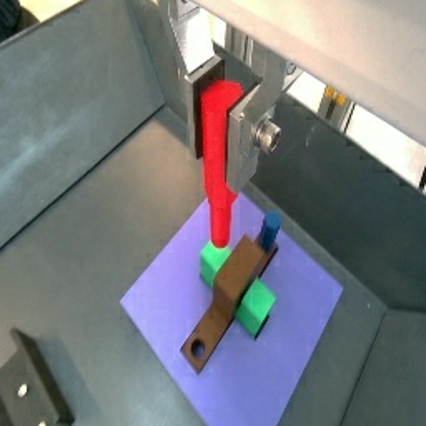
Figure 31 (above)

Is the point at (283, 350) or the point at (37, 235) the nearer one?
point at (283, 350)

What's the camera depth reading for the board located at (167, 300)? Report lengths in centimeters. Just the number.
36.7

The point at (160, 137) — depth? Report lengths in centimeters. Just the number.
56.7

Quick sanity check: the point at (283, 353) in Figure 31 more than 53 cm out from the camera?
no

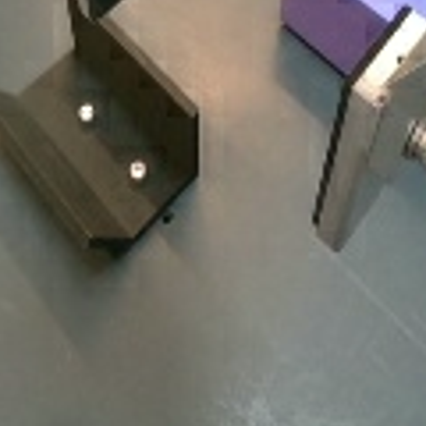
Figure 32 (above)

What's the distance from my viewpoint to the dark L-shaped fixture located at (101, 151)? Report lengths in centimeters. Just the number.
35.5

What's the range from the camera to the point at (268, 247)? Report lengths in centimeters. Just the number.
33.8

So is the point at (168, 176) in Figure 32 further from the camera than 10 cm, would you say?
yes

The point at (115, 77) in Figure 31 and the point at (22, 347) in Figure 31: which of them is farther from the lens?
point at (115, 77) in Figure 31

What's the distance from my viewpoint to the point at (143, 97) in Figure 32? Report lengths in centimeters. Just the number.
34.7

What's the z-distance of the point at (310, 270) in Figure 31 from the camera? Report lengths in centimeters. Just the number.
38.9

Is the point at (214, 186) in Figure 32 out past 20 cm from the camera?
yes

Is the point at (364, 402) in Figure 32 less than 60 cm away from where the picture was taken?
yes

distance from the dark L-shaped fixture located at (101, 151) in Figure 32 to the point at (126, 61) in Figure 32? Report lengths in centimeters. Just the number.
4.6

